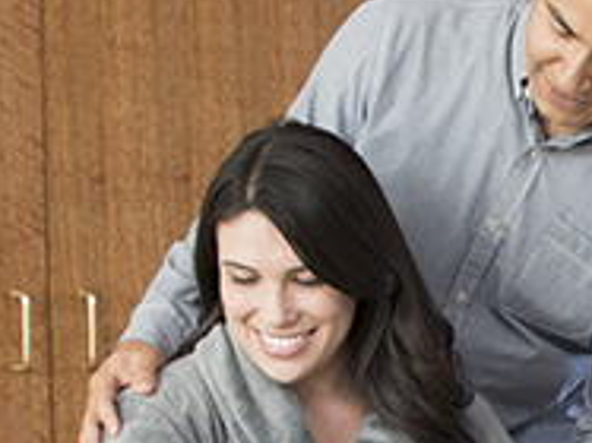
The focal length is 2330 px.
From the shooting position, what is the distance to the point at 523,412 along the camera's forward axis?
2283mm

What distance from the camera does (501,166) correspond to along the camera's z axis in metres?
2.19

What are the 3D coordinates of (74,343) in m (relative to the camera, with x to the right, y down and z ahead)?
(-0.27, 0.16, 3.10)

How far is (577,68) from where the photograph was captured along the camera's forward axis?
2024 millimetres

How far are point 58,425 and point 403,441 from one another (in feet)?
3.61

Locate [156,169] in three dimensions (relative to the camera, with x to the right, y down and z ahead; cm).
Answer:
(-17, -7, 312)

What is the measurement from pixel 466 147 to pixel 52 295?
3.25 ft

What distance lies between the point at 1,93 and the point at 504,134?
0.98 metres

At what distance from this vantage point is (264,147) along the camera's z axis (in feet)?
6.65

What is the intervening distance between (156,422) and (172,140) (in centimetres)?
111

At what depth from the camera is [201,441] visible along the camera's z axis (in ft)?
6.75

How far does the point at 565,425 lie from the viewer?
2303mm

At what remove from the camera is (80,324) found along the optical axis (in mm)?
3096

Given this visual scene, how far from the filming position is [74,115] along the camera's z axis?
305 centimetres

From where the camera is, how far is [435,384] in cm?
206

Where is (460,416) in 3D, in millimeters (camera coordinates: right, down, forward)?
(148, 174, 2099)
